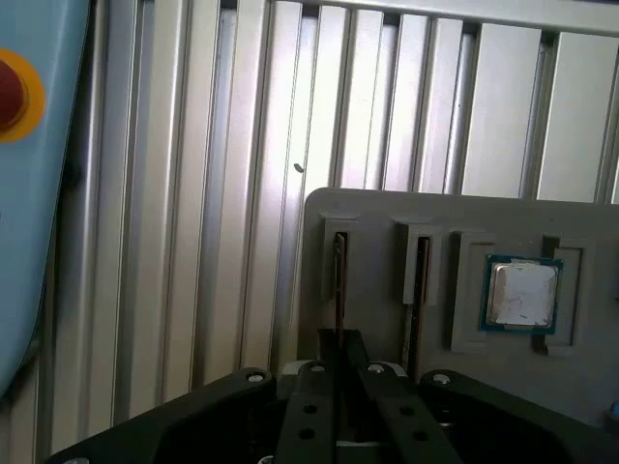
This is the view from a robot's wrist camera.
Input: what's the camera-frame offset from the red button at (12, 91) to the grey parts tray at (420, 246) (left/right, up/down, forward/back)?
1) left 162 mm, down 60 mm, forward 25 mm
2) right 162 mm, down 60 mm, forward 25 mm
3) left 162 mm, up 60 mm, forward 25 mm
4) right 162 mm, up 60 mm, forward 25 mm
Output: 2) right 162 mm, down 60 mm, forward 25 mm
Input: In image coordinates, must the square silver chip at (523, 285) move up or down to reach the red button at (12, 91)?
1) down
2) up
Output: 2) up
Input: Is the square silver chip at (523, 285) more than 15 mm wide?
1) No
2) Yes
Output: 2) Yes
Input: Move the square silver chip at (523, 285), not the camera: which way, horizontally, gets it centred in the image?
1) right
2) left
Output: 2) left
